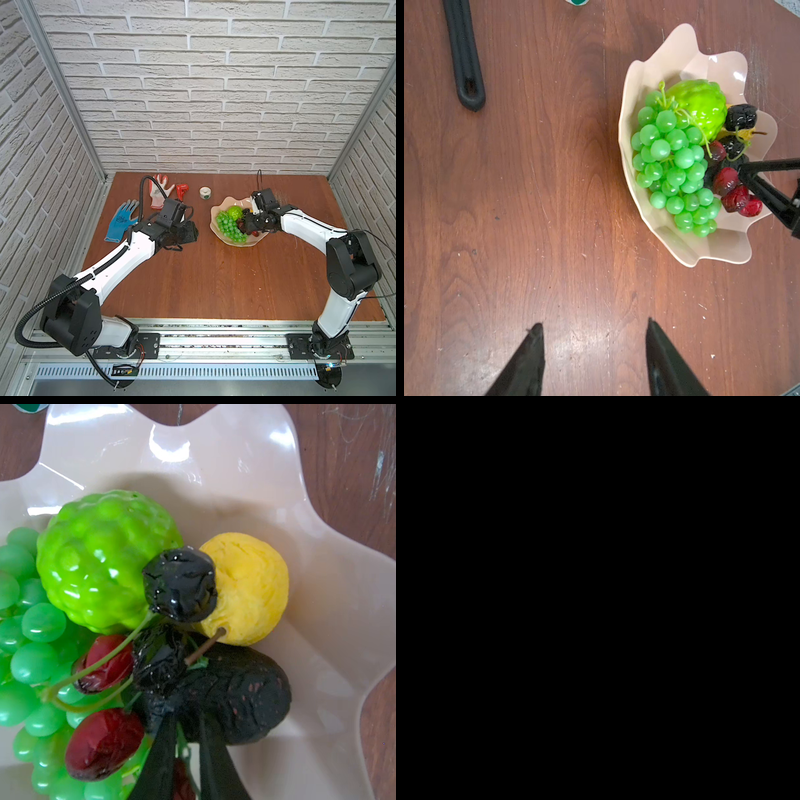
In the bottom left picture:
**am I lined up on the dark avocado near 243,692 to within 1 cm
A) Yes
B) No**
B)

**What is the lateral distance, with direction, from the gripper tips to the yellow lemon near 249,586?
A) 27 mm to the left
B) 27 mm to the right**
B)

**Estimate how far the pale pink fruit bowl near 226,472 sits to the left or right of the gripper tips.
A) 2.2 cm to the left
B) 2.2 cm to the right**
B)

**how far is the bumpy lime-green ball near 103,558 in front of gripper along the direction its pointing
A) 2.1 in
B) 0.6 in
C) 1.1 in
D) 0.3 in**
C)

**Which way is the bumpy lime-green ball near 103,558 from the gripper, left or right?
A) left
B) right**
A)

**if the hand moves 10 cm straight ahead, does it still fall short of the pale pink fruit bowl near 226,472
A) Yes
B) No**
B)

